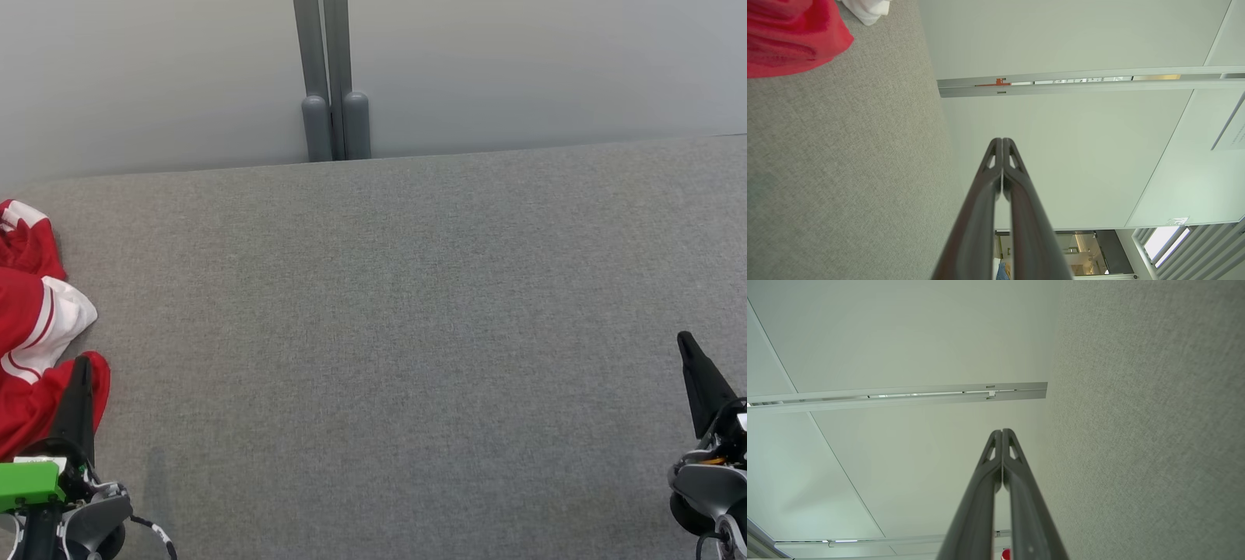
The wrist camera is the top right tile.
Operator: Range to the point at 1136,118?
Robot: 77.8 cm
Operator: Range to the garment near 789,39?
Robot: 9.2 cm
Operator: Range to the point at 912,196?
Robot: 27.3 cm
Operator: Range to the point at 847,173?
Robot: 16.8 cm
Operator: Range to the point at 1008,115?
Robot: 79.4 cm
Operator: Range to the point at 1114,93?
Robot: 72.7 cm
